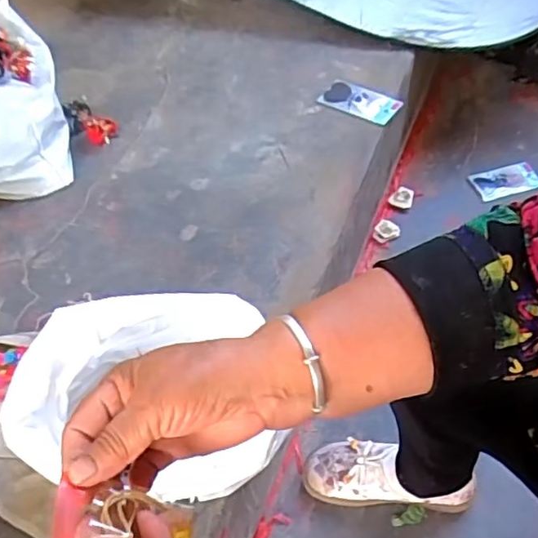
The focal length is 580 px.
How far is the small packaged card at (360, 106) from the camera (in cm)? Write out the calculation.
Endpoints: (324, 90), (395, 115)
Actual size: about 13.4 cm
Size in the image = sqrt((395 - 324)^2 + (115 - 90)^2) = 75 px
Depth = focal length * actual size / size in the image = 580 * 13.4 / 75 = 103.6 cm
